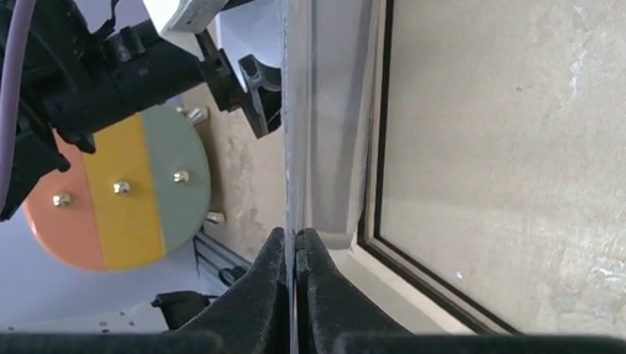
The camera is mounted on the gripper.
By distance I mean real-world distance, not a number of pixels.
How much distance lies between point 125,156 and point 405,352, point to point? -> 699 millimetres.
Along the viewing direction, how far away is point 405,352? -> 33 millimetres.
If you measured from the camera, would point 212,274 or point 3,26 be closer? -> Point 3,26.
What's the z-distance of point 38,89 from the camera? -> 343 millimetres.
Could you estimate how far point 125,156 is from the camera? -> 686 millimetres.
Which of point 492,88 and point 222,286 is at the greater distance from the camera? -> Point 222,286.
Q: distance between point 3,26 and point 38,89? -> 53 millimetres.
